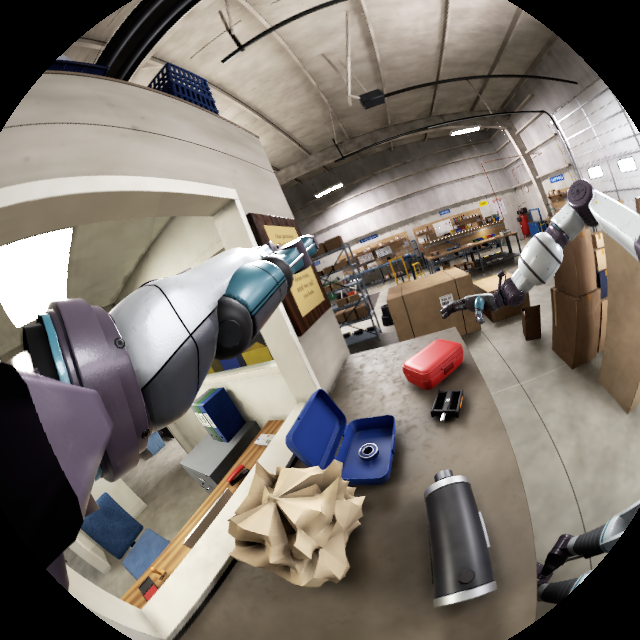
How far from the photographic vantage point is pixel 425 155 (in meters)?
7.405

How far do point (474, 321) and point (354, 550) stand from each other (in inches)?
130.53

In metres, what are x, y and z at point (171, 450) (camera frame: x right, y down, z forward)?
(-2.515, 2.210, 2.742)

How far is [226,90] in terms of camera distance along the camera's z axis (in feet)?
8.764

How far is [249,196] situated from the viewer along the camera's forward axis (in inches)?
30.27

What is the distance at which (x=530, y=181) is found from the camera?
4.911m

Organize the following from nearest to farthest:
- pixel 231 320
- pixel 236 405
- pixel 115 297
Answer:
pixel 231 320 → pixel 236 405 → pixel 115 297

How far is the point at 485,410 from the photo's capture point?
17.11 inches

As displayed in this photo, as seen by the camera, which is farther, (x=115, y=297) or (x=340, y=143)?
(x=340, y=143)

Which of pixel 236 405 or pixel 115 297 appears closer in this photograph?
pixel 236 405

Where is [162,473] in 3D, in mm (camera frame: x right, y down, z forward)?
(-2313, 2254, 2147)

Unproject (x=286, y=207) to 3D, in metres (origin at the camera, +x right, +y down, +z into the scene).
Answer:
(-0.173, -0.582, 1.048)

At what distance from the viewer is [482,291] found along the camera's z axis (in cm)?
283.2

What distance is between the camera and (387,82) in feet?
11.103

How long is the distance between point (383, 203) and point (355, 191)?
58.46 inches

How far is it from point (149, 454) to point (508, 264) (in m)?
9.801

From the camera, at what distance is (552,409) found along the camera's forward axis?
995 millimetres

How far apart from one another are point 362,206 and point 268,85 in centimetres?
724.7

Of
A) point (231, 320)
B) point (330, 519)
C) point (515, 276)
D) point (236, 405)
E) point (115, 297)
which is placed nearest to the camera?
point (231, 320)

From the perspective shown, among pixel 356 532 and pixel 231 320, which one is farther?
pixel 356 532

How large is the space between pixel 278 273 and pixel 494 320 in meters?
3.680

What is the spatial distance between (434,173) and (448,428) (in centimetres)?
1122.2

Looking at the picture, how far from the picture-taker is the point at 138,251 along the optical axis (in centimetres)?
138.7
